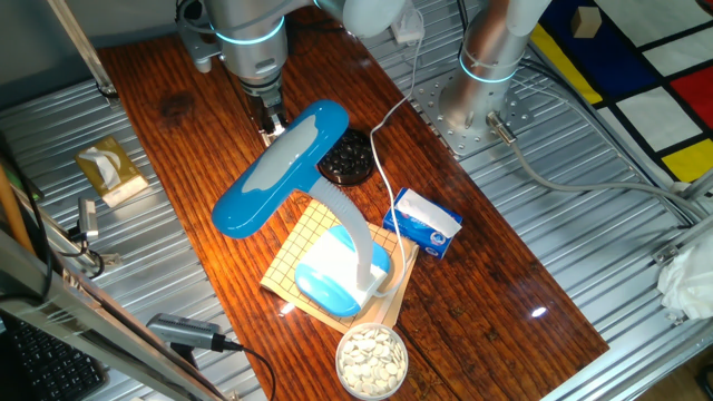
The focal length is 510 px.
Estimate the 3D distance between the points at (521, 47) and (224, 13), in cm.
61.2
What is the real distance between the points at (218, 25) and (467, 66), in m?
0.59
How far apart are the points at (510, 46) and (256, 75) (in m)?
0.52
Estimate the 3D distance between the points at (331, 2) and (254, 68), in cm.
15.6
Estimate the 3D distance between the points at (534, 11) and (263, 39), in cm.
50.9
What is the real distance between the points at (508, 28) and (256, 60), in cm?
49.5
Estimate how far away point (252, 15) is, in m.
0.64
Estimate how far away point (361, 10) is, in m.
0.61
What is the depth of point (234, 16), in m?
0.64
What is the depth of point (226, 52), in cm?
70.4
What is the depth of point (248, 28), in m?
0.66
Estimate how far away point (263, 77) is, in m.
0.74
